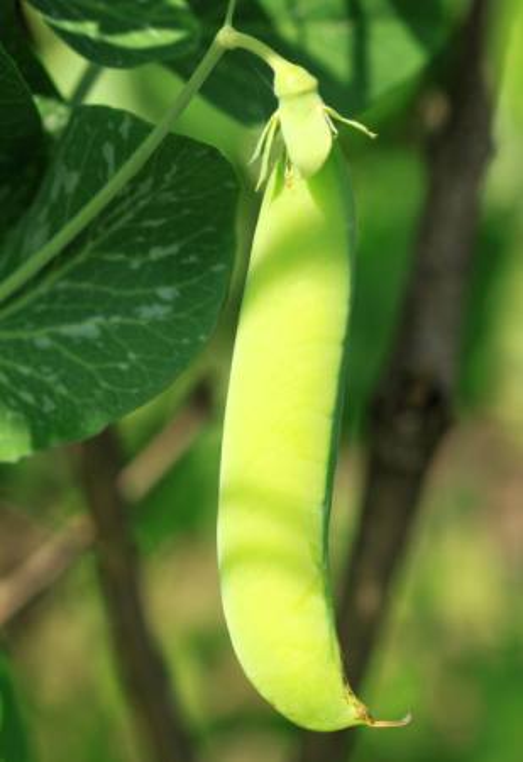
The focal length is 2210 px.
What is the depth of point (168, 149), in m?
0.328
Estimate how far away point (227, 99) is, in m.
0.347
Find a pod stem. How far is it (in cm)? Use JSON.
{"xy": [249, 46], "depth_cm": 29.7}
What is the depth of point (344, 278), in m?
0.299
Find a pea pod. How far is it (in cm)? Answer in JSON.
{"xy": [290, 447], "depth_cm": 29.9}
